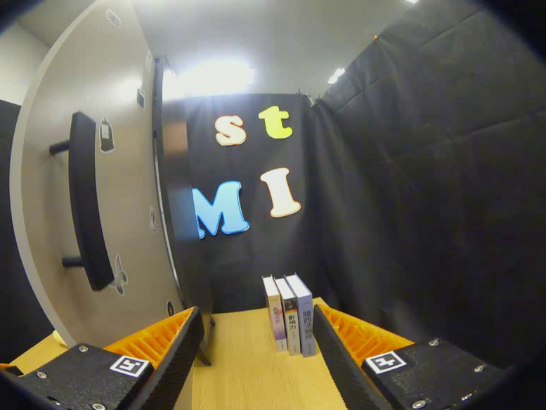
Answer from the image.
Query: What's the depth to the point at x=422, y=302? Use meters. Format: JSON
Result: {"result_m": 0.574}
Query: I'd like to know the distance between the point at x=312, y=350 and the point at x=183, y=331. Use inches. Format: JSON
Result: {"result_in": 21.1}
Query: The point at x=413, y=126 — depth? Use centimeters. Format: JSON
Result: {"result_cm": 59.3}
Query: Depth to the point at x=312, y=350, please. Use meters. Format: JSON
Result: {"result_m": 0.471}
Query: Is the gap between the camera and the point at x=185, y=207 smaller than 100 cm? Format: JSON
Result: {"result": true}
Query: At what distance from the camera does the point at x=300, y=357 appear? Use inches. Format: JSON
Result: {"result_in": 18.8}
